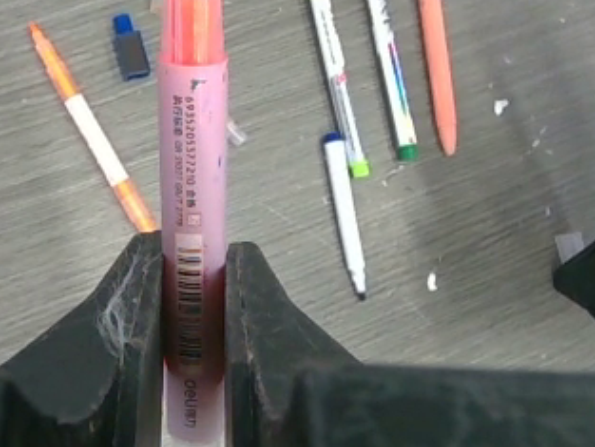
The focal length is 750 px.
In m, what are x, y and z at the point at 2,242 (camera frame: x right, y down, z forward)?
(-0.143, 0.010, 0.348)

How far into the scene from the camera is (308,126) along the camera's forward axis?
15.60 inches

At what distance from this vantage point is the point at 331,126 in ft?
1.312

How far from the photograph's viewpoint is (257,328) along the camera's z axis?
97mm

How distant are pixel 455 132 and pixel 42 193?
0.219 m

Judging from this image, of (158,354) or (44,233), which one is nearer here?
(158,354)

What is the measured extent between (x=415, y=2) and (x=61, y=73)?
199 mm

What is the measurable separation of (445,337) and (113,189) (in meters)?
0.189

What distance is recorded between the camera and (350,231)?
39.1 centimetres

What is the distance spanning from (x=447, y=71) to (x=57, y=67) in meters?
0.208

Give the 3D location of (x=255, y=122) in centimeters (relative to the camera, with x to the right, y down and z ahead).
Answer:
(-2.2, -5.3, 38.8)

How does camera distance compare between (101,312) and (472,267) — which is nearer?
(101,312)

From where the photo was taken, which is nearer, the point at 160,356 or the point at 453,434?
the point at 453,434

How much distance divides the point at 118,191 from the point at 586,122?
0.267 metres

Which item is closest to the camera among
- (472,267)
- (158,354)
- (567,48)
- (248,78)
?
(158,354)

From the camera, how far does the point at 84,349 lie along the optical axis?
3.44 inches

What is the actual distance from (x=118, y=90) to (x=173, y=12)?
0.277m

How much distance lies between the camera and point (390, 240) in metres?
0.404

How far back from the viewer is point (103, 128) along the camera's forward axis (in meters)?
0.366

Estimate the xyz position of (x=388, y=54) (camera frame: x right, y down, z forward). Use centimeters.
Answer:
(4.8, -9.1, 40.3)

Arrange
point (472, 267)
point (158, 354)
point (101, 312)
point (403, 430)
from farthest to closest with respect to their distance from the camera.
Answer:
point (472, 267) > point (158, 354) > point (101, 312) > point (403, 430)

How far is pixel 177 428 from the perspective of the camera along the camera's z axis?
0.134 m

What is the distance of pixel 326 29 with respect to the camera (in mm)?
393
